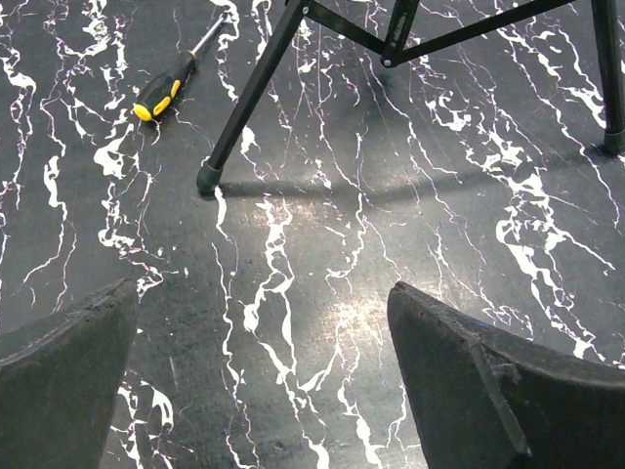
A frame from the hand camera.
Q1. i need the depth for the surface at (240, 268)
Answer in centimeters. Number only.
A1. 33.2

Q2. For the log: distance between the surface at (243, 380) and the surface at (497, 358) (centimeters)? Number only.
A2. 24.4

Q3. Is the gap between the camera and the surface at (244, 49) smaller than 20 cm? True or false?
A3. False

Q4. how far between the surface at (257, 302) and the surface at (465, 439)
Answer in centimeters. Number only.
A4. 23.9

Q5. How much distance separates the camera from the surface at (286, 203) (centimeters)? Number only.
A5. 35.7

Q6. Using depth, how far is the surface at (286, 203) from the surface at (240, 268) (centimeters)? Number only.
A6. 6.8

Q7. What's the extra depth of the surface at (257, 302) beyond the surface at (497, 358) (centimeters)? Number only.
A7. 23.8

